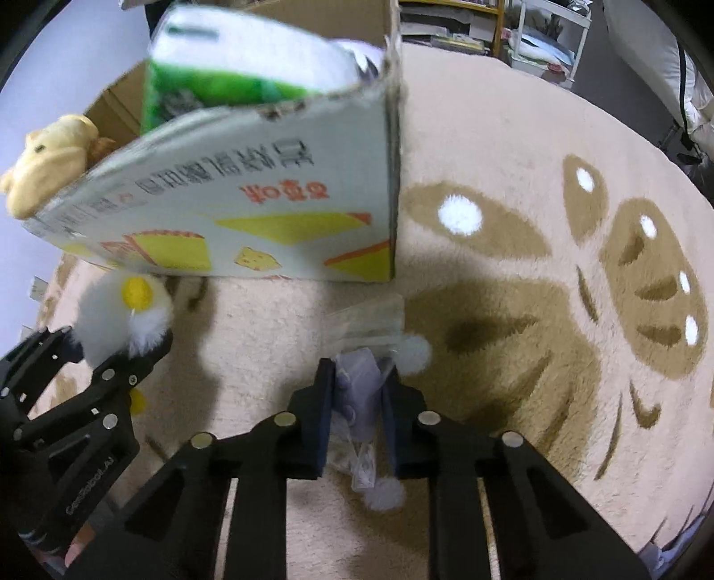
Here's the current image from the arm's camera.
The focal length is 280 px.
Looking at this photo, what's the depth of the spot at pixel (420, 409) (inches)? 3.4in from the camera.
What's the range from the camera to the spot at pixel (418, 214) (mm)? 152mm from the camera.
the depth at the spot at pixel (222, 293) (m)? It's roughly 0.153m from the lens.
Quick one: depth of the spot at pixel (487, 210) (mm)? About 148mm from the camera.
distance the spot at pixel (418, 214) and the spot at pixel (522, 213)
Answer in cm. 6.9cm or so.
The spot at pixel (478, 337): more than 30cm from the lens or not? no
